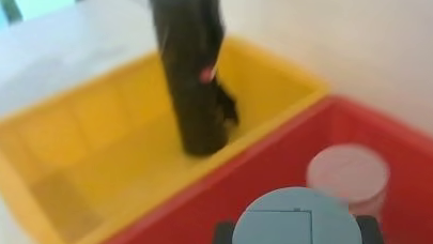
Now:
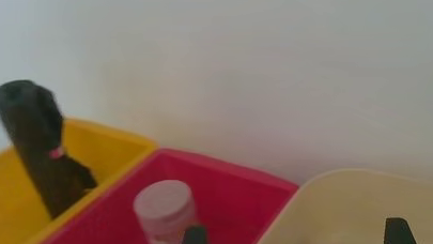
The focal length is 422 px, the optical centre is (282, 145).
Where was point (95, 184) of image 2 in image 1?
[238, 120]
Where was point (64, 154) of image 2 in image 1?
[215, 77]
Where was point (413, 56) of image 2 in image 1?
out of view
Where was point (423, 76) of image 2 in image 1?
out of view
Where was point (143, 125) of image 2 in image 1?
[299, 56]
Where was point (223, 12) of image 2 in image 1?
out of view
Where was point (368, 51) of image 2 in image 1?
out of view
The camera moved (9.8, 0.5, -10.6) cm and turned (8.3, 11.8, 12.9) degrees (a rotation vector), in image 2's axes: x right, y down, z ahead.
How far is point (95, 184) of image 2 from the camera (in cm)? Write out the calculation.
Same point in image 1: (238, 120)
Lens distortion: small
Corrected for the turn = (238, 120) rotated by (-8.3, -11.8, -12.9) degrees = (149, 202)
Disparity in x = 149 - 95 = 54 px
Pixels from centre = 149 - 282 = -133 px
Depth = (focal length × move right - pixels from centre × move ahead) / disparity = (422 × 9.8 - (-133) × (-10.6)) / 54 = (4135.6 - 1409.8) / 54 = 2725.8 / 54 = 50.5 cm
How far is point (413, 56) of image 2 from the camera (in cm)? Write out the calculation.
Same point in image 1: out of view, so can't triangulate
Depth ≈ 34.6 cm
